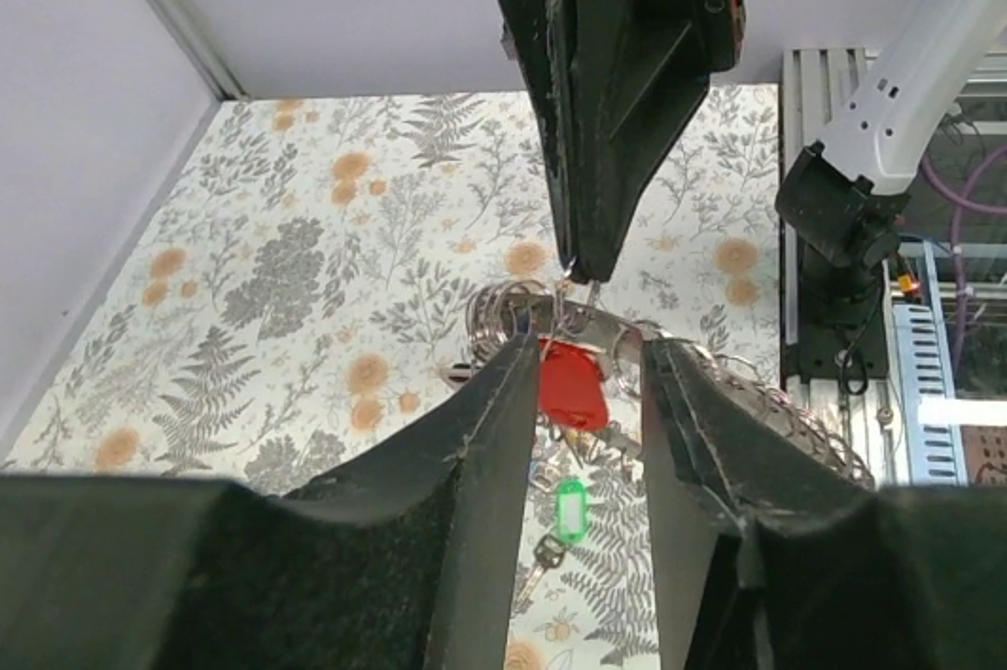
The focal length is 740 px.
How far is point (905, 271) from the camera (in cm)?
65.6
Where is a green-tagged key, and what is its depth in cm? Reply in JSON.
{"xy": [570, 494], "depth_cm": 57.4}
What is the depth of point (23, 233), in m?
0.727
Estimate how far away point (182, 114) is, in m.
0.929
